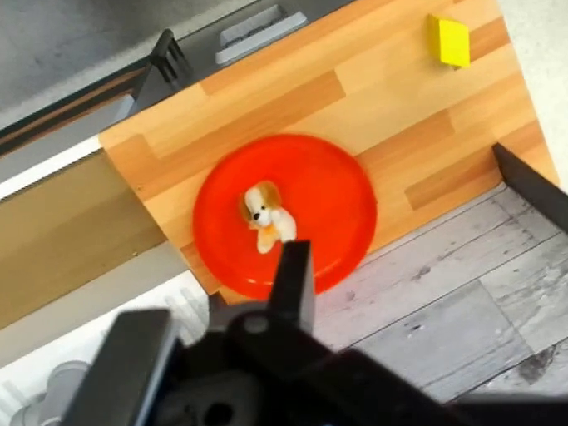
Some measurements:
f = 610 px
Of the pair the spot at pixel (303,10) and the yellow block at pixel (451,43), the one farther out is the spot at pixel (303,10).
